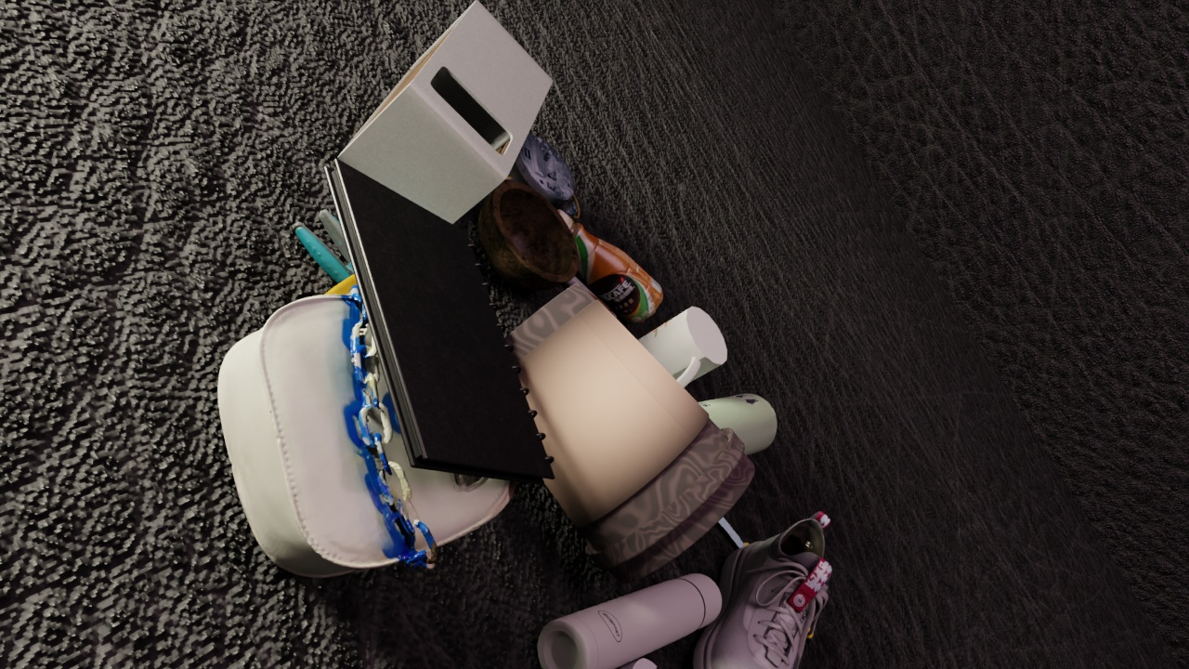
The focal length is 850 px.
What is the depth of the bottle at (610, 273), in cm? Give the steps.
Edges: (558, 211), (660, 304)
Physical span parallel to the image plane ≈ 16.1 cm
Span in the image = √((660 − 558)² + (304 − 211)²) = 138 px
Distance from the camera = focal length × physical span / span in the image = 850 × 16.1 / 138 = 99.2 cm
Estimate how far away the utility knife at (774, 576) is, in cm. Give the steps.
Edges: (802, 519), (801, 658)
Physical span parallel to the image plane ≈ 16.1 cm
Span in the image = √((802 − 801)² + (658 − 519)²) = 139 px
Distance from the camera = focal length × physical span / span in the image = 850 × 16.1 / 139 = 98.5 cm
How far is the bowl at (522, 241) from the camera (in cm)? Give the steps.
Edges: (500, 183), (566, 282)
Physical span parallel to the image plane ≈ 12.4 cm
Span in the image = √((566 − 500)² + (282 − 183)²) = 119 px
Distance from the camera = focal length × physical span / span in the image = 850 × 12.4 / 119 = 88.6 cm
